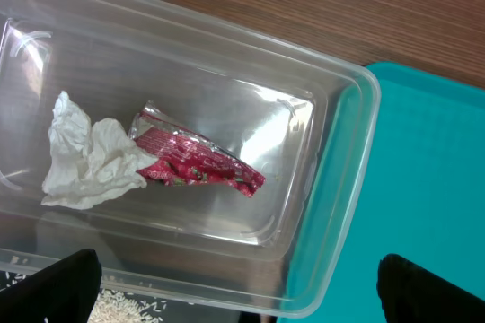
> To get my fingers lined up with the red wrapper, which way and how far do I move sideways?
Left by 0.040 m.
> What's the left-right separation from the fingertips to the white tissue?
Left by 0.116 m.
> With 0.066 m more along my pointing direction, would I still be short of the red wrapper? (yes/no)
Yes.
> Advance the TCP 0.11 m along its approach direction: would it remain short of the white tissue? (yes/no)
Yes.
